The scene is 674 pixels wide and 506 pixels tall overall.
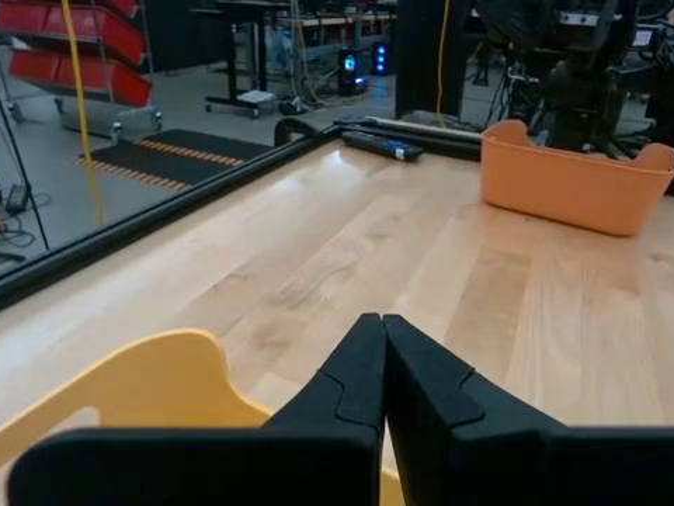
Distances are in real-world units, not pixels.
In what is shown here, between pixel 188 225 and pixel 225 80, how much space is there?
533.0 centimetres

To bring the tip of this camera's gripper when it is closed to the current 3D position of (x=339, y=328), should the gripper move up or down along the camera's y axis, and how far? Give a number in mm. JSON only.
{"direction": "down", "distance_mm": 36}

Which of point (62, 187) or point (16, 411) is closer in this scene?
point (16, 411)

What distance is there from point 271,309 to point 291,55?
5033 mm

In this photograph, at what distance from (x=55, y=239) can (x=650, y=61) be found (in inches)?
91.82

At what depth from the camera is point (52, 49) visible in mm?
3564

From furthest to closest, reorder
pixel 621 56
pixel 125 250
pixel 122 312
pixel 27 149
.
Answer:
pixel 27 149 → pixel 621 56 → pixel 125 250 → pixel 122 312

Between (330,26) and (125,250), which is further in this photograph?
(330,26)

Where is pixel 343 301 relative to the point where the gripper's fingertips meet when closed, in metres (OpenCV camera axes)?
(-0.007, 0.019, 0.258)

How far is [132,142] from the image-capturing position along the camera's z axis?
11.390 feet

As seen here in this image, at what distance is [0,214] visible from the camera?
2.380m

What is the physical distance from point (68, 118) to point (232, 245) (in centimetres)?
407.1

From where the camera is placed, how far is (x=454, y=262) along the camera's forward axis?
1.408 ft

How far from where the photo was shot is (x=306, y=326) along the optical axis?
0.338m

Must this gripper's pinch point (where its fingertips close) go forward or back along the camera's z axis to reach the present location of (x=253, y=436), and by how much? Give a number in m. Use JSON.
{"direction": "back", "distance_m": 0.075}

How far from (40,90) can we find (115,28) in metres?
0.974

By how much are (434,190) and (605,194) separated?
0.651 feet

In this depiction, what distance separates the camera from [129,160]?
10.220 ft

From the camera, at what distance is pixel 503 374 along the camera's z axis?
0.299 metres

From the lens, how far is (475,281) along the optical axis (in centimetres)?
40.0

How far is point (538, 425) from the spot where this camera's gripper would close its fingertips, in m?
0.053

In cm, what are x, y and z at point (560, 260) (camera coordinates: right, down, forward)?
(21.9, 0.8, 43.9)

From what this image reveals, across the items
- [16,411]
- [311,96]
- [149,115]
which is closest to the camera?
[16,411]

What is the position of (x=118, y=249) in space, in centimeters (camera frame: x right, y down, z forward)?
(-20.3, -0.3, 42.6)

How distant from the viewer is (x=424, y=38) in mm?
3547

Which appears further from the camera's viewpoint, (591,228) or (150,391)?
(591,228)

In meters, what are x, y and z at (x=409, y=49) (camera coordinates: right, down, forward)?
(0.577, -1.614, 3.610)
